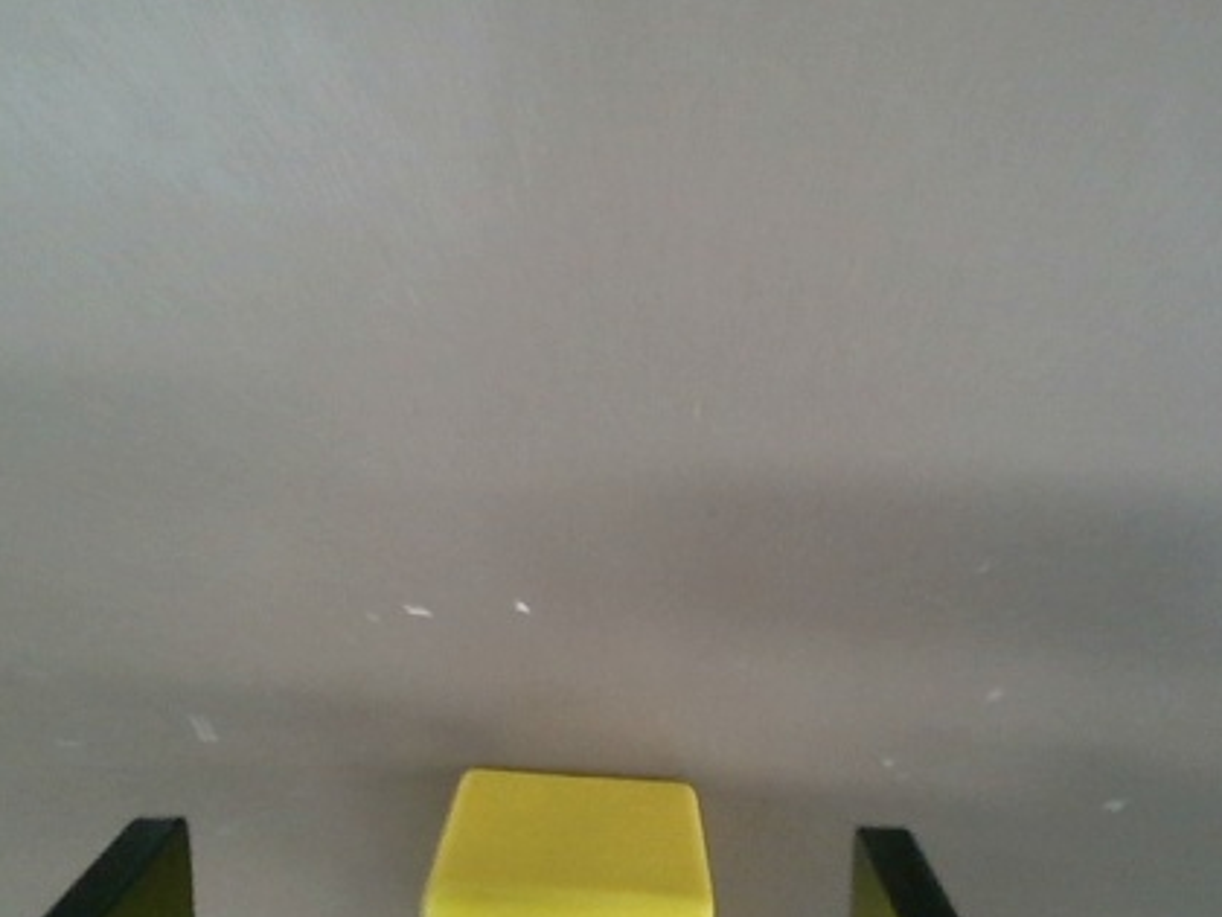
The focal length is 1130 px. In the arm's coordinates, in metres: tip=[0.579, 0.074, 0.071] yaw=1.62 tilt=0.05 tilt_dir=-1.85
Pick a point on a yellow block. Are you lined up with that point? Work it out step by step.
Yellow block: at (571, 906)
Going straight down, the gripper lands at: (567, 694)
Gap right in the picture: about 0.003 m
Gap up in the picture: about -0.023 m
Picture right, in the arm's axes = (cos(yaw), sin(yaw)) = (cos(1.62), sin(1.62)) = (-0.049, 0.999)
Picture up, in the arm's axes = (-sin(yaw), cos(yaw)) = (-0.999, -0.049)
Move = gap right * picture right + gap up * picture up = 0.003 * (-0.049, 0.999) + (-0.023) * (-0.999, -0.049) = (0.023, 0.004) m
Goal = tip + move = (0.579, 0.074) + (0.023, 0.004) = (0.602, 0.078) m
Length of the move = sqrt(0.023^2 + 0.004^2) = 0.023 m
Lined up (within 0.02 m)? 0.023 >= 0.02, so no
